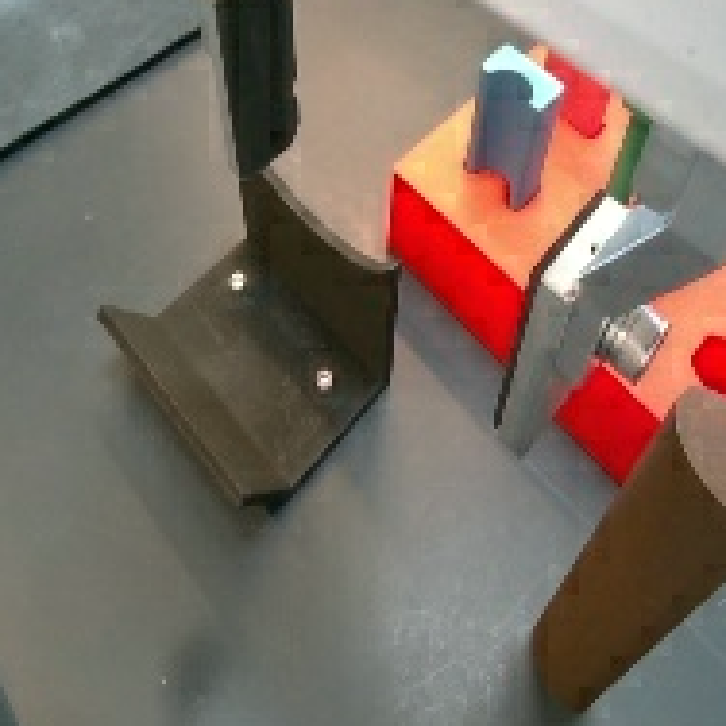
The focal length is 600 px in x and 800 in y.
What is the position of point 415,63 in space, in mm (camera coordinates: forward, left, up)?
(479, -41, 177)

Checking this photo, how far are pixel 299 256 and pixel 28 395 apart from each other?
0.163m

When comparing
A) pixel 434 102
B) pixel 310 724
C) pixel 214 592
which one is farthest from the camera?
pixel 434 102

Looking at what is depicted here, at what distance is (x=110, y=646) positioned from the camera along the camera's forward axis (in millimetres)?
275

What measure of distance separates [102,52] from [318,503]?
0.318m

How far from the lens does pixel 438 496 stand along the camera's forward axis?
0.314 m

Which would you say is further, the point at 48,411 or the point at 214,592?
the point at 48,411

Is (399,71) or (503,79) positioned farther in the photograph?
(399,71)

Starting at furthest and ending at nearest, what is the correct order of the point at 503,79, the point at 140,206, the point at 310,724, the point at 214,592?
the point at 140,206
the point at 503,79
the point at 214,592
the point at 310,724

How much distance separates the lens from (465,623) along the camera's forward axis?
0.285 meters

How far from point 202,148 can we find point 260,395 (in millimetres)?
172

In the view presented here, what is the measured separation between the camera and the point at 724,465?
155mm

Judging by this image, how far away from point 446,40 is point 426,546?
1.085 ft

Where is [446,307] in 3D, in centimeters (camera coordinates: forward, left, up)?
(36.9, -5.0, 2.5)

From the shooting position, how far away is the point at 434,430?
1.088 feet

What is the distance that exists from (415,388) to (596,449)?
0.100 meters

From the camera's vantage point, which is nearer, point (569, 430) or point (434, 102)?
point (569, 430)

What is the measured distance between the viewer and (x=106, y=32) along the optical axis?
0.449m

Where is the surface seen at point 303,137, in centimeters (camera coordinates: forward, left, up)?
(43.7, 4.3, 12.2)

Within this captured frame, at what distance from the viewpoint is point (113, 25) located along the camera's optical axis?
452 millimetres

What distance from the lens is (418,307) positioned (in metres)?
0.370

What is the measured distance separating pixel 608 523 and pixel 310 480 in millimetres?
158

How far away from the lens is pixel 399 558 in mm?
298
